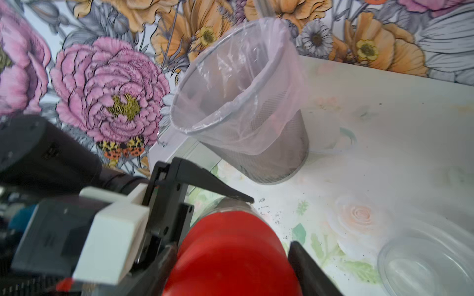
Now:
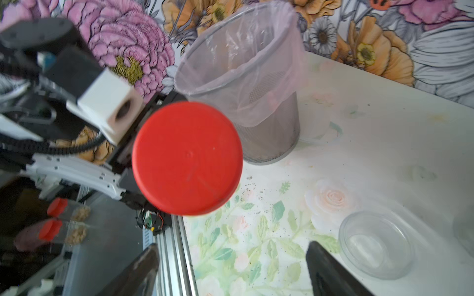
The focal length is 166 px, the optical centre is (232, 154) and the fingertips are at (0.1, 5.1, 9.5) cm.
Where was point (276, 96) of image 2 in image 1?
[280, 118]
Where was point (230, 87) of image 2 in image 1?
[229, 121]
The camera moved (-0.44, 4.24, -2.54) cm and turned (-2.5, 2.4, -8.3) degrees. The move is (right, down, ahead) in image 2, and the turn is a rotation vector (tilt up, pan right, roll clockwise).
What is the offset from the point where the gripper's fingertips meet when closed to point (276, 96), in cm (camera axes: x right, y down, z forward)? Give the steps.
In image 1: (280, 118)
Lens distortion: small, but non-square pixels can throw off triangulation
Estimated depth ~ 30.4 cm
Right of the camera ~ 8.0 cm
Down from the camera ~ -9.9 cm
Offset = (right, down, depth) - fingertips = (8.0, -9.9, 30.4) - (0.1, 5.1, 9.5) = (7.9, -15.0, 20.9) cm
Between the fingers? no
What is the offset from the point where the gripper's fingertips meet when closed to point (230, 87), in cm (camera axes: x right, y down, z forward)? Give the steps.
In image 1: (229, 121)
Lens distortion: small, but non-square pixels can throw off triangulation
Estimated depth ~ 26.8 cm
Right of the camera ~ -0.4 cm
Down from the camera ~ -10.0 cm
Offset = (right, down, depth) - fingertips = (-0.4, -10.0, 26.8) - (0.1, 5.1, 9.5) = (-0.5, -15.1, 17.3) cm
Between the fingers? no
